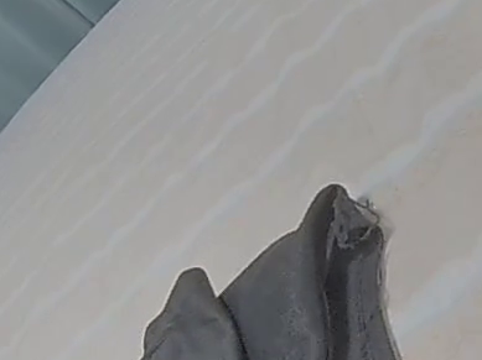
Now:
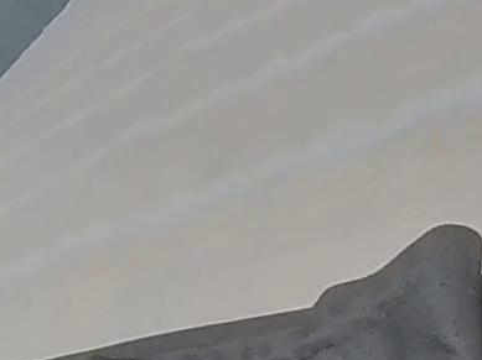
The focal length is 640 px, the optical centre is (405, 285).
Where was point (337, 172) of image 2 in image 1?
[165, 276]
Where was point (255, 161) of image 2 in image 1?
[121, 291]
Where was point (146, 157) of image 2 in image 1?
[52, 321]
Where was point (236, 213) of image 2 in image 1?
[117, 323]
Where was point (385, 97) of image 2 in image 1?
[182, 226]
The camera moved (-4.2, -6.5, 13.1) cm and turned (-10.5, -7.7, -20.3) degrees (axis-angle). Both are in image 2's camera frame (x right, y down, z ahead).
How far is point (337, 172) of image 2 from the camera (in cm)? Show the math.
In image 1: (165, 276)
Lens distortion: too large to triangulate
Depth by eye ≈ 20.2 cm
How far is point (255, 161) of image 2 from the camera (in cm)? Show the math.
In image 1: (121, 291)
Lens distortion: too large to triangulate
Depth by eye ≈ 23.6 cm
